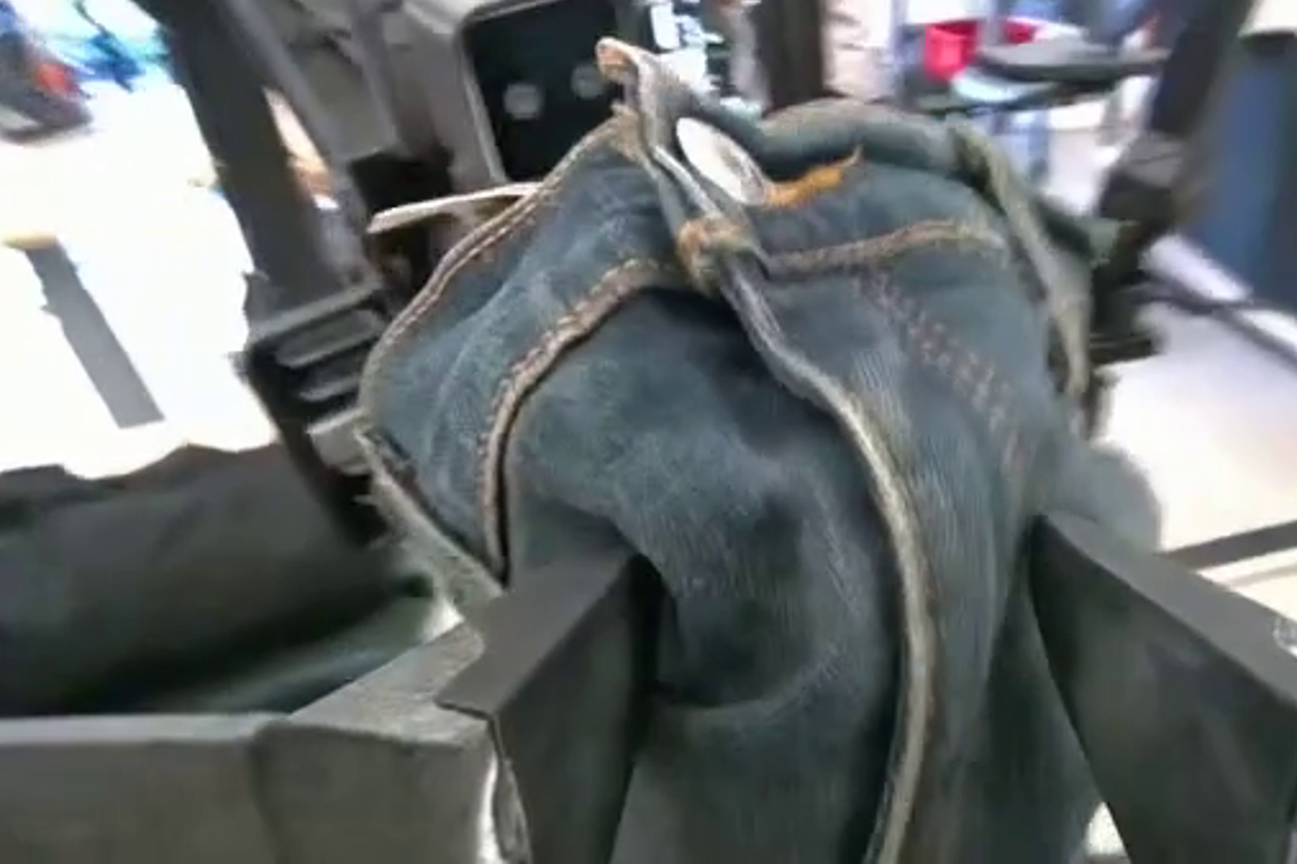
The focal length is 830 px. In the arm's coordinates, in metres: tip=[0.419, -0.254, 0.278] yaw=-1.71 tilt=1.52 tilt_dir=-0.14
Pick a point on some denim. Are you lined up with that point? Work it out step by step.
Denim: pixel (718, 385)
Going straight down, the gripper lands at: (845, 555)
Gap right in the picture ≈ -0.013 m
Gap up in the picture ≈ -0.005 m (as if seen from straight overhead; perspective puts the point's pixel above the landing spot)
Picture right, in the arm's axes = (cos(yaw), sin(yaw)) = (cos(-1.71), sin(-1.71)) = (-0.139, -0.990)
Picture up, in the arm's axes = (-sin(yaw), cos(yaw)) = (0.990, -0.139)
Move = gap right * picture right + gap up * picture up = -0.013 * (-0.139, -0.990) + (-0.005) * (0.990, -0.139) = (-0.003, 0.014) m
Goal = tip + move = (0.419, -0.254) + (-0.003, 0.014) = (0.416, -0.240) m
Length of the move = sqrt((-0.003)^2 + 0.014^2) = 0.014 m
Lined up (within 0.02 m)? 0.014 < 0.02, so yes
